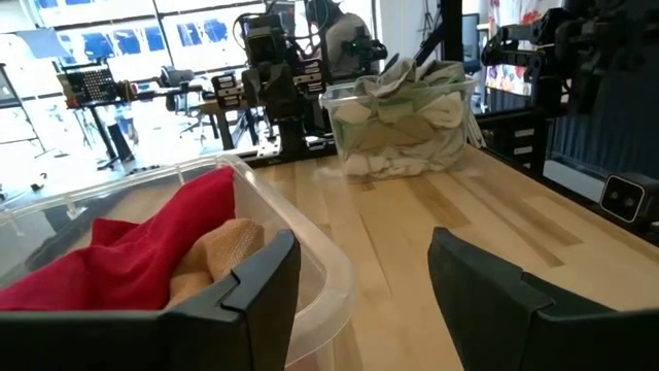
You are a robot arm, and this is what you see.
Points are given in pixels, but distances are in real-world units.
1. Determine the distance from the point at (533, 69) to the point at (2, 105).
Approx. 4923 mm
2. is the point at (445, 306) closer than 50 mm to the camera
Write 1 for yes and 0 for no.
0
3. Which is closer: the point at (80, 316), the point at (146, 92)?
The point at (80, 316)
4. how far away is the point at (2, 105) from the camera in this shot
Approx. 3552 mm
